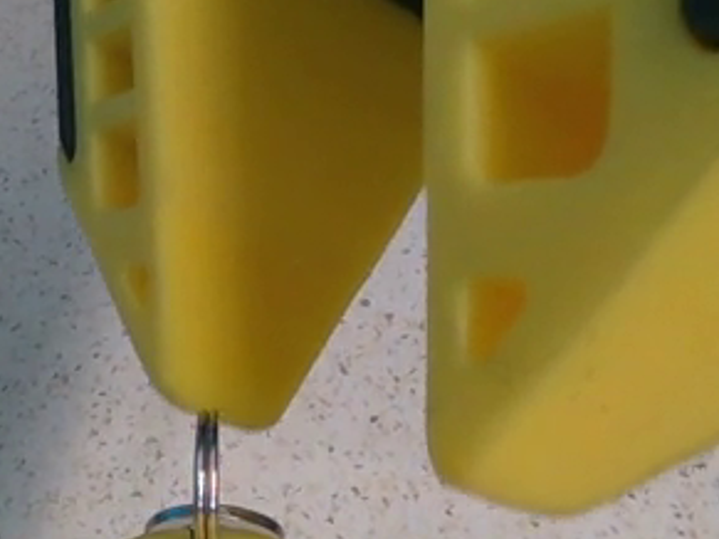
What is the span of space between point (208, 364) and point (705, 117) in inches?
2.41

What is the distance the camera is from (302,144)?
0.110 meters

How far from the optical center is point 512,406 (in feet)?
0.212

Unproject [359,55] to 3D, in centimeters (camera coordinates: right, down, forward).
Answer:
(0.0, -2.6, 11.6)

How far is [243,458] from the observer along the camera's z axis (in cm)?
31.2

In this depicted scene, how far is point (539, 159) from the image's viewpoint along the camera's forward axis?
67 millimetres

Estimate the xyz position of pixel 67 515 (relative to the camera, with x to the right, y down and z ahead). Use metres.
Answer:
(-0.092, 0.078, 0.296)

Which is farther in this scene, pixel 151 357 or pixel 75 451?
pixel 75 451

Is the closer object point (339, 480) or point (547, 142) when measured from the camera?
point (547, 142)

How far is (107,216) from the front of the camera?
0.105 meters

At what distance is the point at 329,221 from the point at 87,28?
36 mm

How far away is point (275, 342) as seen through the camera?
0.107 metres

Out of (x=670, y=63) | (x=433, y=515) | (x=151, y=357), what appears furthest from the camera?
(x=433, y=515)

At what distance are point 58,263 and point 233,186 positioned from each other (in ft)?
0.889

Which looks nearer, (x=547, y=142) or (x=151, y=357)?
(x=547, y=142)

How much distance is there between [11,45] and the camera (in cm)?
42.8

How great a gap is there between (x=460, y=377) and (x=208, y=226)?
42mm

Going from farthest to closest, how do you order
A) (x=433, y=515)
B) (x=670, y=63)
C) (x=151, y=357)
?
(x=433, y=515), (x=151, y=357), (x=670, y=63)

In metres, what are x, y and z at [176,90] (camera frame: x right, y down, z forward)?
(-0.019, -0.019, 0.099)

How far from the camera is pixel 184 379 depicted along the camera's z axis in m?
0.099

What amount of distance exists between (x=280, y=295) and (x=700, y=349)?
54mm

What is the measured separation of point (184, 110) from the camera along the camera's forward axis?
3.90 inches
